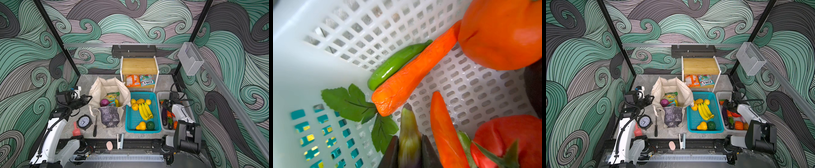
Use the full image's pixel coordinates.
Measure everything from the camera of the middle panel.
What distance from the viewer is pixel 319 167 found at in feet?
0.259

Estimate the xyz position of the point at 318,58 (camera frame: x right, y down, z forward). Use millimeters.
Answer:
(-78, -20, 89)

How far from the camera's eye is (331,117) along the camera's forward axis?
0.099 metres

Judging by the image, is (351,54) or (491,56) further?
(351,54)

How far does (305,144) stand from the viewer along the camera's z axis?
7.8cm

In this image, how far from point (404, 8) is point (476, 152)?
0.133 m

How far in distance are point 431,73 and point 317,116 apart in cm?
12.8

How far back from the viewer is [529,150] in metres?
0.064

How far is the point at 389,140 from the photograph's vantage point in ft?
0.421

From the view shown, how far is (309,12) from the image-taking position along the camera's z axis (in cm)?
6.4

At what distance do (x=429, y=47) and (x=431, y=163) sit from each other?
0.328 feet

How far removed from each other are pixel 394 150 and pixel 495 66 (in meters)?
0.105

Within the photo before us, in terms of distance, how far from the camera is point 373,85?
0.451 ft

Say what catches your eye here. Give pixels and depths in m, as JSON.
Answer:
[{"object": "red chili", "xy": [445, 134], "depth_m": 0.107}, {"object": "green chili", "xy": [396, 63], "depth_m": 0.123}, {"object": "carrot", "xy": [415, 72], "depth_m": 0.115}, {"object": "tomato", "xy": [520, 142], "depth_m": 0.069}, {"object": "purple eggplant", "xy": [409, 131], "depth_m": 0.080}]

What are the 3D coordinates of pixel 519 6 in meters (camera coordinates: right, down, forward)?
(0.068, -0.044, 0.060)

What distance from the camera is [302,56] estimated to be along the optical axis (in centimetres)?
8.2

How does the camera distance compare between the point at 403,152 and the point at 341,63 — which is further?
the point at 341,63
